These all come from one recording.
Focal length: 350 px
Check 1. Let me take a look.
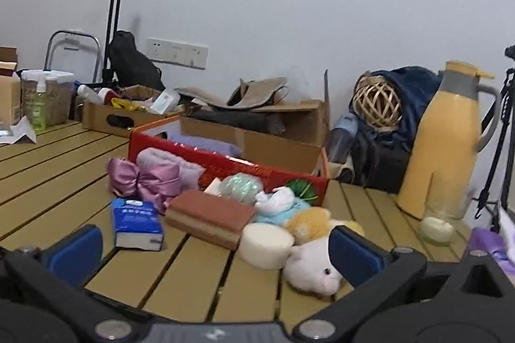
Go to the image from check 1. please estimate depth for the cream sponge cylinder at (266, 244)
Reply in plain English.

About 37.0 centimeters from the camera.

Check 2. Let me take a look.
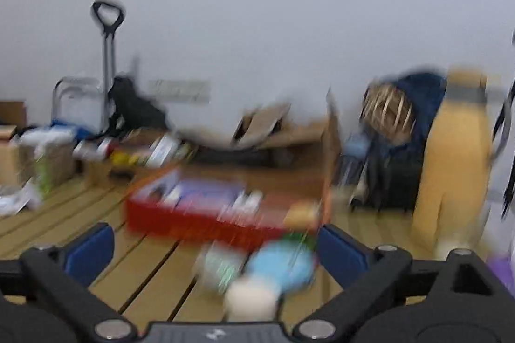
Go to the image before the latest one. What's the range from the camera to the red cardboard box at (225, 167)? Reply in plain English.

Maybe 52.6 centimeters.

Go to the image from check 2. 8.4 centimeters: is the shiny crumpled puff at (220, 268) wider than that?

No

